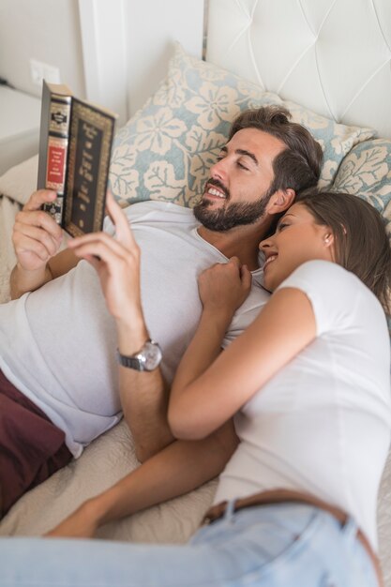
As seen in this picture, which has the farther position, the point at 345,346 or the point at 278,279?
the point at 278,279

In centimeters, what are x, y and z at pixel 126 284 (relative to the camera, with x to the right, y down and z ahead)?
(-12, -2, 89)

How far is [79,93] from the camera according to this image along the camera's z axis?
231cm

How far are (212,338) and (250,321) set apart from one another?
4.9 inches

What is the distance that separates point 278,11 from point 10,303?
1.19m

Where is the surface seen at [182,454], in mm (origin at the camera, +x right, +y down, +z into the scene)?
(-26, 320, 992)

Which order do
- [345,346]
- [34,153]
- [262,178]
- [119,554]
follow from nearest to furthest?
[119,554] → [345,346] → [262,178] → [34,153]

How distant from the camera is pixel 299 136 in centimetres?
140

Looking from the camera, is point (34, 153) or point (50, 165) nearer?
point (50, 165)

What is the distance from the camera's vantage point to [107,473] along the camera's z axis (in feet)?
3.49

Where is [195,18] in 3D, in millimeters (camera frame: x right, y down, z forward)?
(0, -983, 1783)

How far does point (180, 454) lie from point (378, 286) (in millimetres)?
590

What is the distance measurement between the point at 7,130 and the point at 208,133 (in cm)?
102

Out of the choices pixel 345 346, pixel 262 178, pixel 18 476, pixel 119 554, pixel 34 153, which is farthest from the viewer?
pixel 34 153

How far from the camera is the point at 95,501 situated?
0.90 meters

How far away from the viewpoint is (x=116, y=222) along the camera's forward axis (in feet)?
2.89

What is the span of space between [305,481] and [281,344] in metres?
0.21

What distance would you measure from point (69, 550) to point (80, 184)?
59cm

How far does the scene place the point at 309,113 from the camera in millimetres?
1518

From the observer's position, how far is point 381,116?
1453 mm

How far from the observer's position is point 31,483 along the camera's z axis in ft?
3.47

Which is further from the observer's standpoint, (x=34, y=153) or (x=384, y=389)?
(x=34, y=153)

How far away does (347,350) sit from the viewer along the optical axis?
0.85 meters
